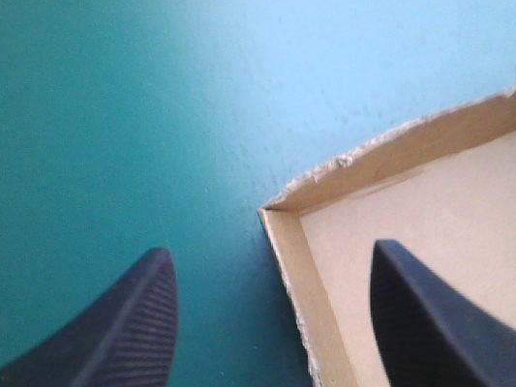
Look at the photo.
fingertips to the smooth teal-green cover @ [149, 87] ... 11.7in
jaw tip to the box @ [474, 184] distance ... 10.5in
